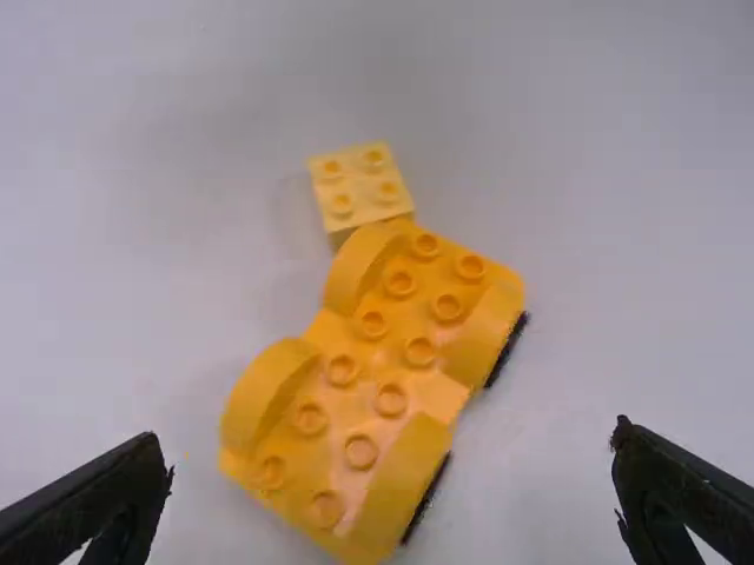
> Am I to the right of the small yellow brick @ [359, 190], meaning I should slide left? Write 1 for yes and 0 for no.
1
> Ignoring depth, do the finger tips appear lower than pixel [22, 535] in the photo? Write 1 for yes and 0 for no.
0
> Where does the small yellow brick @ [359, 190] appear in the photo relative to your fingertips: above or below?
above
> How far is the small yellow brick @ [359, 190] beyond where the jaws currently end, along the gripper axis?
94 mm
